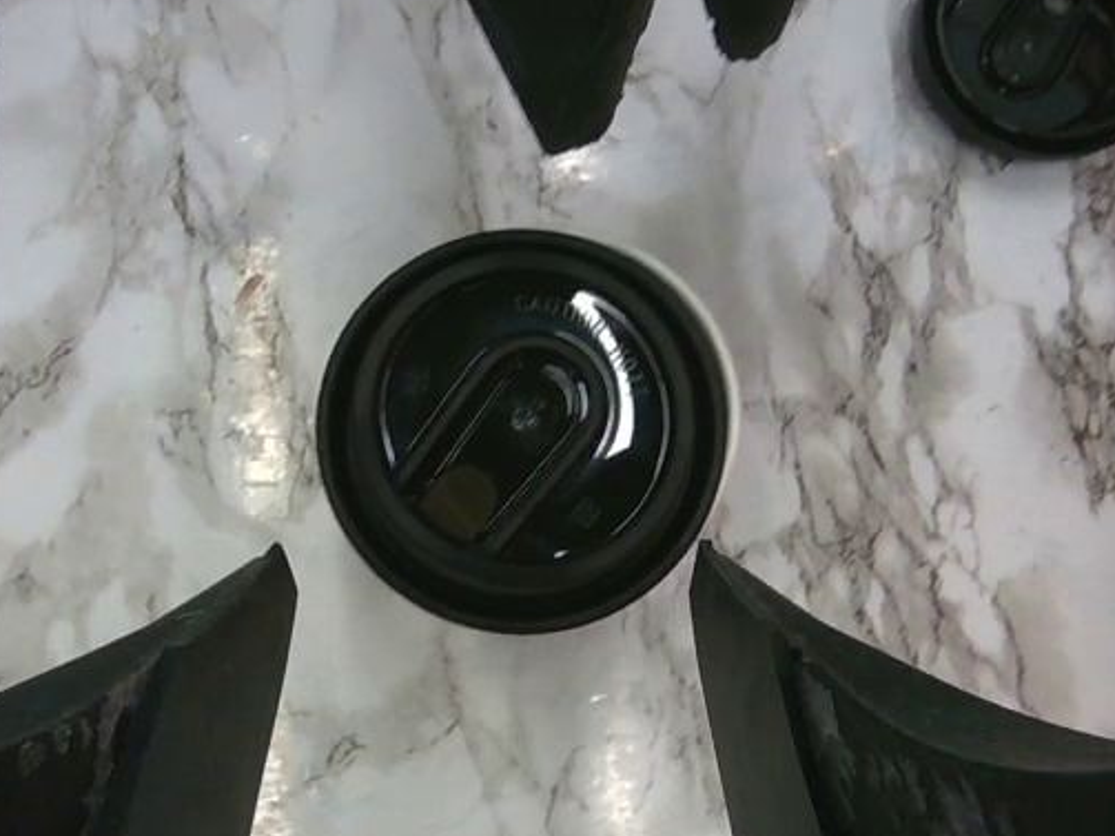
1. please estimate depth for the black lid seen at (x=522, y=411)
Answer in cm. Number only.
18.2
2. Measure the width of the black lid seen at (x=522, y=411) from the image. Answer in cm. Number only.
8.6
